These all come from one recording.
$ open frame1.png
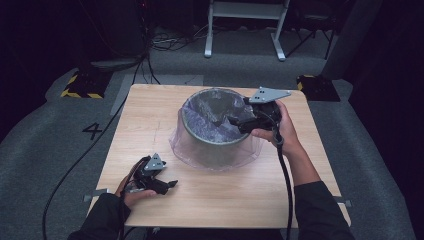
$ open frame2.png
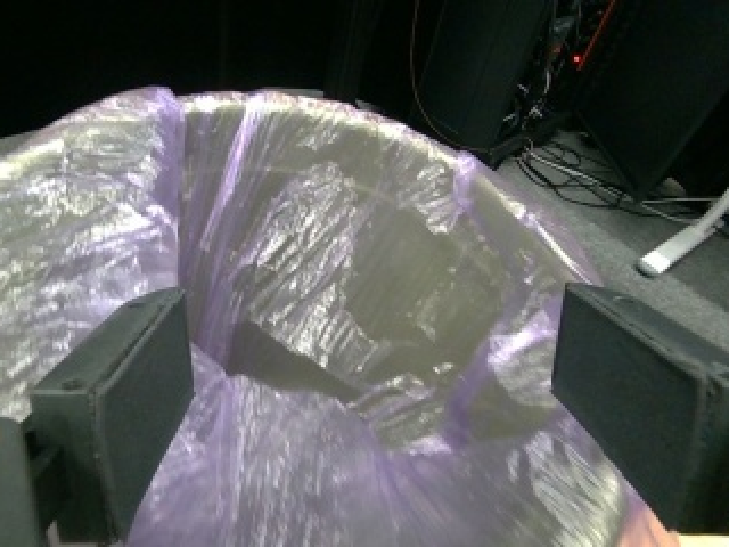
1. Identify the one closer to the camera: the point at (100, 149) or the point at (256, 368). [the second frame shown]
point at (100, 149)
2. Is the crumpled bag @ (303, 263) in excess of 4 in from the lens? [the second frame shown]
yes
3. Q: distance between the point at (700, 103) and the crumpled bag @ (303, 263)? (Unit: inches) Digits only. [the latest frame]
64.3
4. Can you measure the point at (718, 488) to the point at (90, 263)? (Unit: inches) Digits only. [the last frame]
5.9
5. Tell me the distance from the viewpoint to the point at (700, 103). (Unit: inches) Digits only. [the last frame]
56.9
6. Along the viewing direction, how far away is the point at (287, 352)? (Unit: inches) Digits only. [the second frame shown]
8.1
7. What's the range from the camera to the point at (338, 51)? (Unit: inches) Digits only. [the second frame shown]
62.9
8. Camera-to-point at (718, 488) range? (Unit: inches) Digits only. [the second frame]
2.7
